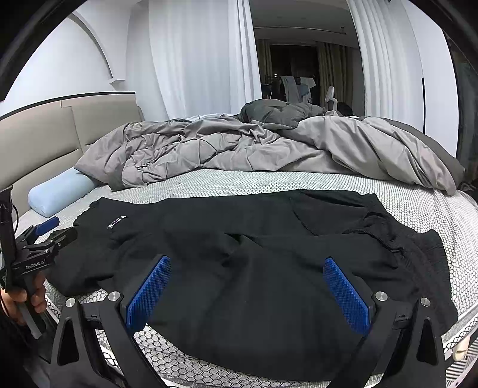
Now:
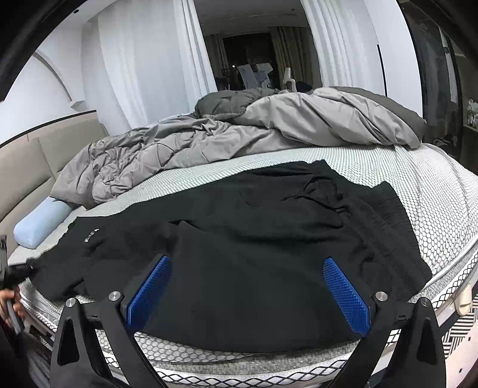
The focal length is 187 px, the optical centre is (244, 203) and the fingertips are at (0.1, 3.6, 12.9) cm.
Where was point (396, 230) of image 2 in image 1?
[439, 277]
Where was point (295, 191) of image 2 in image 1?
[352, 223]
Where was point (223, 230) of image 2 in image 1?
[289, 254]
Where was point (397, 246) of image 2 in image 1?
[439, 292]
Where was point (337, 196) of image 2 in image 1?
[391, 235]
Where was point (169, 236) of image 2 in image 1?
[231, 252]
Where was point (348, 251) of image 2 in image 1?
[406, 292]
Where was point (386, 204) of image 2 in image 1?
[433, 252]
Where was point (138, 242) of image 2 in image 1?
[179, 248]
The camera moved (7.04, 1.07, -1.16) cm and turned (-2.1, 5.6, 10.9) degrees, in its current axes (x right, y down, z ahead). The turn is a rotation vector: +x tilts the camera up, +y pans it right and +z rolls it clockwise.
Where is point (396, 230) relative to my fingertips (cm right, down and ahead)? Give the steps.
In image 1: (439, 277)
Lens distortion: too large to triangulate
Depth by eye ~ 14.6 cm
Right of the camera ~ 16.0 cm
Down from the camera ~ 2.9 cm
From the fingertips = (right, down, depth) - fingertips = (16.0, 2.9, 14.6) - (0.1, 3.6, 12.9) = (15.9, -0.7, 1.7) cm
Is that point where the fingertips would close? no
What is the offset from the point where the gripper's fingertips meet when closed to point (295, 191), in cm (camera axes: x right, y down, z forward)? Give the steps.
In image 1: (352, 223)
Lens distortion: too large to triangulate
Depth by eye ~ 29.6 cm
Right of the camera ~ 8.2 cm
Down from the camera ~ -2.0 cm
From the fingertips = (right, down, depth) - fingertips = (8.2, -2.0, 29.6) - (0.1, 3.6, 12.9) = (8.1, -5.6, 16.7) cm
Is that point where the fingertips would close? no
